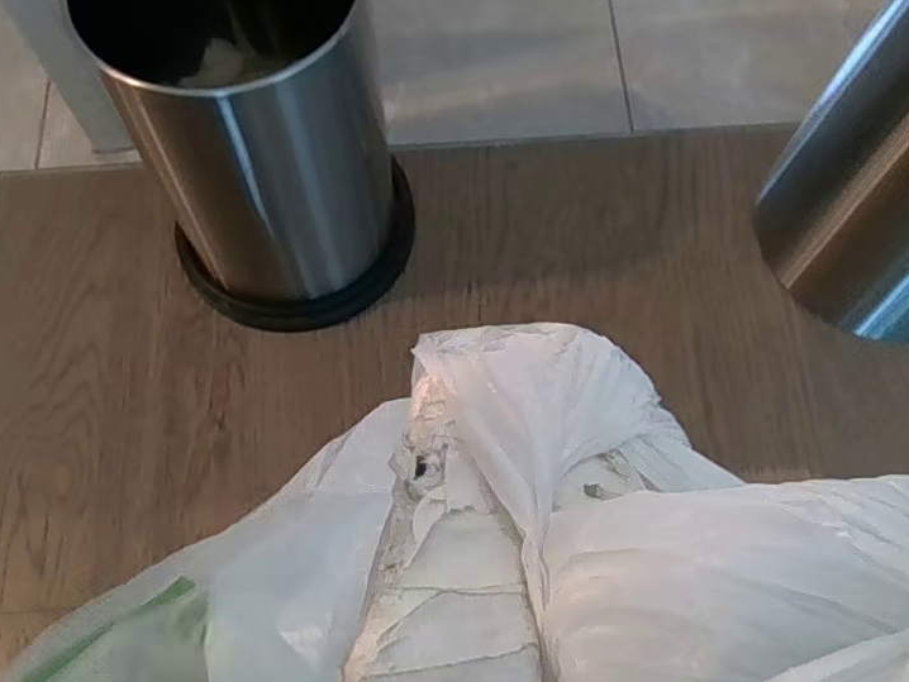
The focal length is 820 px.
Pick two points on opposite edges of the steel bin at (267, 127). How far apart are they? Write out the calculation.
Actual size: about 16.9 cm
Opposite edges: (141, 154), (380, 104)
Size in the image = sqrt((380 - 141)^2 + (154 - 104)^2) = 244 px
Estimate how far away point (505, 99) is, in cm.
84.6
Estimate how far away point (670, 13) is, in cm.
88.1
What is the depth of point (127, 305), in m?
0.773
